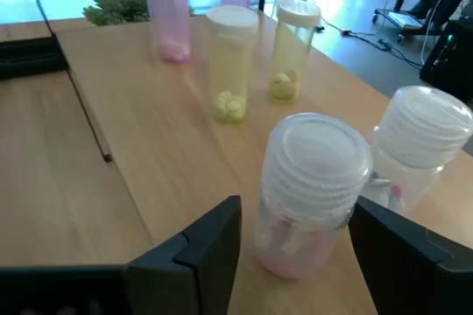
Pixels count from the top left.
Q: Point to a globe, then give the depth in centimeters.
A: Can't see any globe.
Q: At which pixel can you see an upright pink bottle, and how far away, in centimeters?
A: (314, 192), 8 cm
